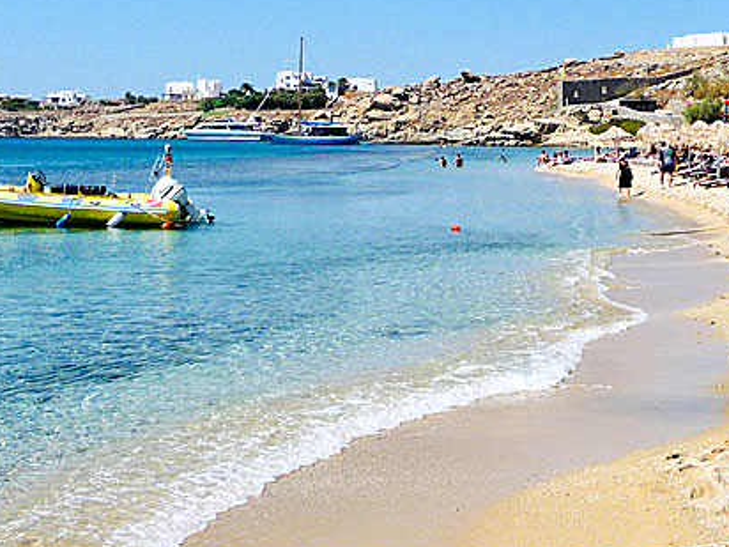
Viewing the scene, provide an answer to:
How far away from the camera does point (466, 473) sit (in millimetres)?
7159

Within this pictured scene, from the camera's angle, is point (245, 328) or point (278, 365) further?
point (245, 328)

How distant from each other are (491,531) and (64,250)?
64.7 ft

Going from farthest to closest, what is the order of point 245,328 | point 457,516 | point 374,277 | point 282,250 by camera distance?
point 282,250, point 374,277, point 245,328, point 457,516

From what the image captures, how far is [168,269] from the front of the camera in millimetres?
20332

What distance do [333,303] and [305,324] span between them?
76.6 inches

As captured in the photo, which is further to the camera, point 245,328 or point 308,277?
point 308,277

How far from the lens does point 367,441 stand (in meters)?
8.08

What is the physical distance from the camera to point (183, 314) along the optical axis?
14839 mm

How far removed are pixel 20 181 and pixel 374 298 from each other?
46.8m

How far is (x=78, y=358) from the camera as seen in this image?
38.7 ft

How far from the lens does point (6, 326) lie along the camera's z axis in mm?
14270

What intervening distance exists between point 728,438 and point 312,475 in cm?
285

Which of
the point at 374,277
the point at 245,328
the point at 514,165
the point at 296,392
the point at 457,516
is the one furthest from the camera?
the point at 514,165

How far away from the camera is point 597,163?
225ft

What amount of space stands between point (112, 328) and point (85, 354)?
180 cm

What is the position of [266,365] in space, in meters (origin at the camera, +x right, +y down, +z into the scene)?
(-0.98, 0.93, 11.11)

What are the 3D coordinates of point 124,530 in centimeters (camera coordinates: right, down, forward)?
(-137, 147, 638)

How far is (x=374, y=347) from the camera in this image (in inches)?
472

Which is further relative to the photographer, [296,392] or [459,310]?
[459,310]

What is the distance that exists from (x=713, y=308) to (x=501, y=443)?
6673 millimetres

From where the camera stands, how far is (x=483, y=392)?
954cm

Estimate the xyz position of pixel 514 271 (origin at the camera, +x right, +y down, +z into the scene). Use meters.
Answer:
(2.61, -0.03, 18.88)
